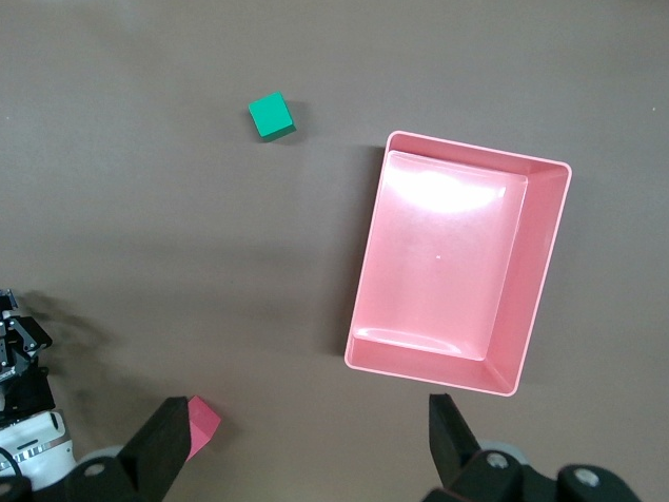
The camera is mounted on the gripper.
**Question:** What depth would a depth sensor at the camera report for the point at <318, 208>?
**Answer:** 0.632 metres

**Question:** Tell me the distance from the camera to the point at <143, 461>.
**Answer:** 0.115 metres

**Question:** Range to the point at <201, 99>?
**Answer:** 0.615 metres

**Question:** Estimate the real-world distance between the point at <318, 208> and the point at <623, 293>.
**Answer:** 0.497 metres

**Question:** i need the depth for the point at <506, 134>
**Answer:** 0.607 metres

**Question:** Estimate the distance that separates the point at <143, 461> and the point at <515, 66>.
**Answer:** 0.665 metres

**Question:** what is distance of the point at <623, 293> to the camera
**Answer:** 0.633 metres

